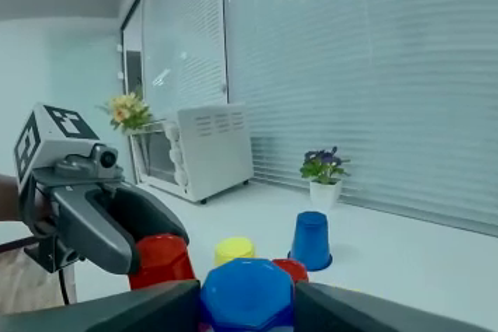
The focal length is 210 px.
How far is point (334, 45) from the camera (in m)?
0.496
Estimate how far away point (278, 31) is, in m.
0.606
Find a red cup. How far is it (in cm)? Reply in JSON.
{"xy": [163, 255], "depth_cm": 14.3}
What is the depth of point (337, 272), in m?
0.290
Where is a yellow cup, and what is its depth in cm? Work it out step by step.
Position in the image: (237, 247)
Edges: (215, 253), (253, 244)
Size in pixels = √((253 − 215)² + (253 − 244)²) = 39 px
Actual size ≈ 4.7 cm
Distance from the camera = focal length × actual size ÷ size in pixels = 210 × 4.7 ÷ 39 = 25.3 cm
